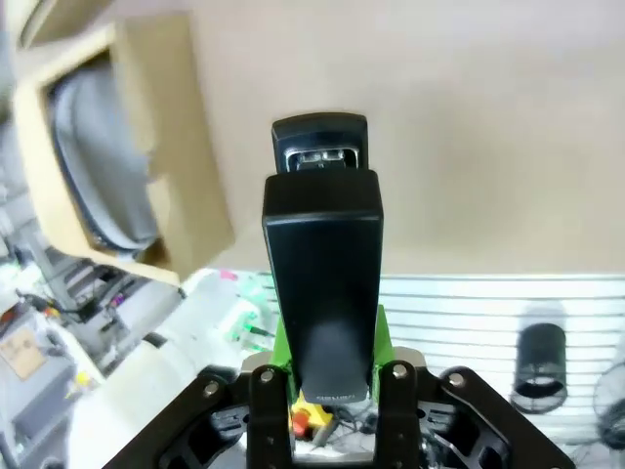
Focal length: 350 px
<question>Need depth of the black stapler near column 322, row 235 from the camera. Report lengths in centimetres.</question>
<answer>8.7</answer>
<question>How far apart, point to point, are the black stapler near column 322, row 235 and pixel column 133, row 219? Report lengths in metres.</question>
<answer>0.315</answer>
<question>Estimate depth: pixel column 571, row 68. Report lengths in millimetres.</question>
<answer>160</answer>
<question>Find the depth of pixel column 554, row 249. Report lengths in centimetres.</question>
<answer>22.6</answer>
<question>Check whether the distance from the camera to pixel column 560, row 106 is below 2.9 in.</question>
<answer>No</answer>
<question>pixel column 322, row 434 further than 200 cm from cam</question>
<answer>No</answer>
